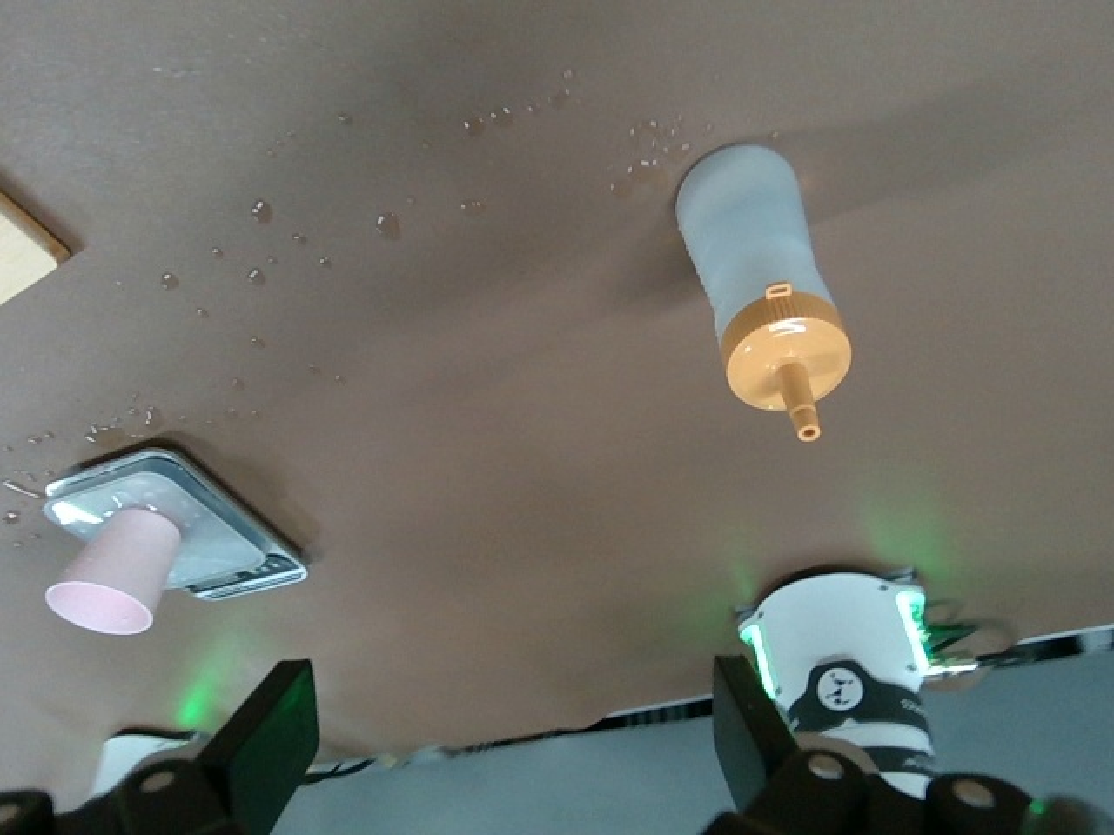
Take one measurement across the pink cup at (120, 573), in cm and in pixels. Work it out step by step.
True span ~ 7.4 cm
Opposite edges: (87, 544), (155, 604)
Apparent span = sqrt((155 - 87)**2 + (604 - 544)**2) = 91 px
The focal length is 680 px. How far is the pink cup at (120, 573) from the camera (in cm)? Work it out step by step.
Distance from the camera = focal length * true span / apparent span = 680 * 7.4 / 91 = 55.3 cm
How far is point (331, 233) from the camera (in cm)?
43.1
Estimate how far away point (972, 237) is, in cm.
41.6
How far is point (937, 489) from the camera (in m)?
0.583
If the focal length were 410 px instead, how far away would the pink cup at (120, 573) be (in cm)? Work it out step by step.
Distance from the camera = focal length * true span / apparent span = 410 * 7.4 / 91 = 33.3 cm
